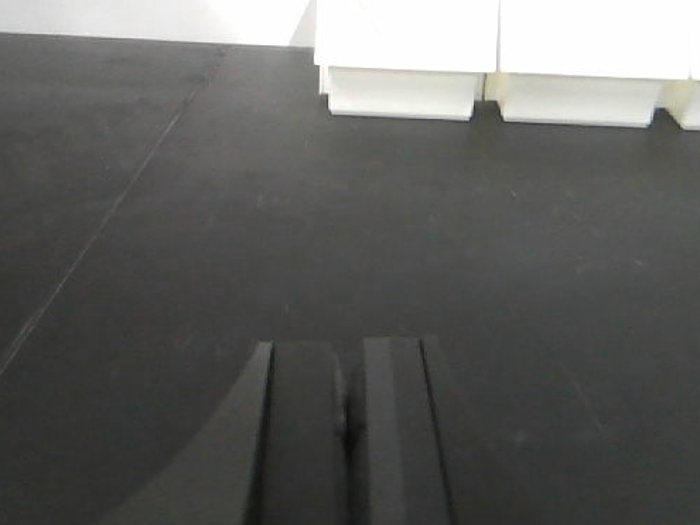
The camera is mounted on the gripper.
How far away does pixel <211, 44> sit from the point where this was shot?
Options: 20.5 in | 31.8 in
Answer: 31.8 in
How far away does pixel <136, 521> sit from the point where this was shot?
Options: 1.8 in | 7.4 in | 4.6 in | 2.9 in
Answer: 2.9 in
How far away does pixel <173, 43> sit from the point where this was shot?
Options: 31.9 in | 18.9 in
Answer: 31.9 in
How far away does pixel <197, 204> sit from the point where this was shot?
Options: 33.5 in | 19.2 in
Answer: 19.2 in
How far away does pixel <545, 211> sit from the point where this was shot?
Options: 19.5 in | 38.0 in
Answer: 19.5 in
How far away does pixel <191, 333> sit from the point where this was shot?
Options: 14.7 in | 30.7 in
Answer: 14.7 in
